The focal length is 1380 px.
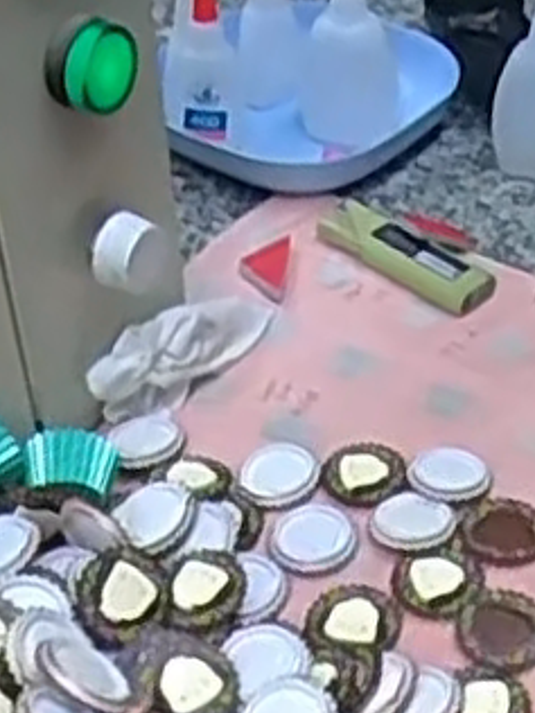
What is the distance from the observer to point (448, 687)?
40.8cm

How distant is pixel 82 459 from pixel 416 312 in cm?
15.8

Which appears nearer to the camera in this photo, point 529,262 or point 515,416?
point 515,416

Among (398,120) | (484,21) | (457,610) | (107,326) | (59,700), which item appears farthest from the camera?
(484,21)

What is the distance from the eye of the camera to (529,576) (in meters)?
0.445

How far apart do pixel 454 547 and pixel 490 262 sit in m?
0.164

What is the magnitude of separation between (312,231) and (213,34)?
0.361 feet

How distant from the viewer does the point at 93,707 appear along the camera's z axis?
383 millimetres

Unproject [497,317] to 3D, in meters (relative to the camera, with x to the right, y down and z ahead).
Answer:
(0.092, -0.016, 0.548)

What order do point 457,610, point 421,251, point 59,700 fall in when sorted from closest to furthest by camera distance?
point 59,700 < point 457,610 < point 421,251

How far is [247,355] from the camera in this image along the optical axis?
541 millimetres

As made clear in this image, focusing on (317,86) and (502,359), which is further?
(317,86)

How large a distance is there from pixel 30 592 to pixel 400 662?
0.110 m

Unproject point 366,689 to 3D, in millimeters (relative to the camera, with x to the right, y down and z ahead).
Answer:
(29, 95, 403)

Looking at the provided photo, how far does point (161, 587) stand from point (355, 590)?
61mm

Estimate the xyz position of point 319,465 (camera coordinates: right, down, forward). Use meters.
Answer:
(0.018, 0.038, 0.486)

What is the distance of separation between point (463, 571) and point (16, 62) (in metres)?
0.210

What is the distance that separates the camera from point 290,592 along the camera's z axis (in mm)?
445

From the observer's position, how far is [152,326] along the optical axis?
0.510m

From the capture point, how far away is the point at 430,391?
0.520 m

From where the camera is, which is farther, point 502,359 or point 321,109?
point 321,109

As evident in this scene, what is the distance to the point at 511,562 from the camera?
451 mm

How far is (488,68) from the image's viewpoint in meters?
0.740
